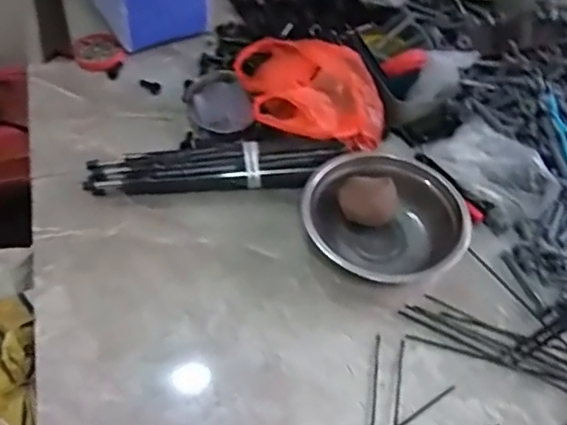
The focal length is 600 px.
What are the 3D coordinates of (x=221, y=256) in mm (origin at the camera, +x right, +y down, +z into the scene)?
(-79, 56, 762)

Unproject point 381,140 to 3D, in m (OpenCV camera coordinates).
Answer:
(0.149, -0.110, 0.909)

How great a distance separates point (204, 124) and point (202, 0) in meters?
0.23

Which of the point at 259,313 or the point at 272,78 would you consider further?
the point at 272,78

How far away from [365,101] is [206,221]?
0.28 metres

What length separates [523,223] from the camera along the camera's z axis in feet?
2.65

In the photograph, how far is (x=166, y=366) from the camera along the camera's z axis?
671 mm

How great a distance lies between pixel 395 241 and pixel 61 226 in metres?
0.44

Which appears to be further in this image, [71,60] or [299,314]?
[71,60]

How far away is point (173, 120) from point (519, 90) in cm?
51.9

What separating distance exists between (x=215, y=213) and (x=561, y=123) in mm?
499

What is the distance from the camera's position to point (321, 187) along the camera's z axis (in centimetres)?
79.4

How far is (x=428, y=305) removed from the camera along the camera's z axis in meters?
0.73

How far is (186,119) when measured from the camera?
3.006ft

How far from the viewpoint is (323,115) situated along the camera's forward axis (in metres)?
0.82

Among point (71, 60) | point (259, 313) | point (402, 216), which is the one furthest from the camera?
point (71, 60)

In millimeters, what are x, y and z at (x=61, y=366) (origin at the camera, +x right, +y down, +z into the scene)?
(-245, 170, 661)

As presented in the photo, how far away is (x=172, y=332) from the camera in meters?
0.70

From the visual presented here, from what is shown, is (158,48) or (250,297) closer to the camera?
(250,297)

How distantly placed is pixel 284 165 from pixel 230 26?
38.6 centimetres

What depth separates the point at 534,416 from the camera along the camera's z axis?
0.65m

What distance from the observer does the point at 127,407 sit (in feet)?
2.09

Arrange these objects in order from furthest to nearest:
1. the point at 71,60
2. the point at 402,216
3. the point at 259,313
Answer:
the point at 71,60, the point at 402,216, the point at 259,313
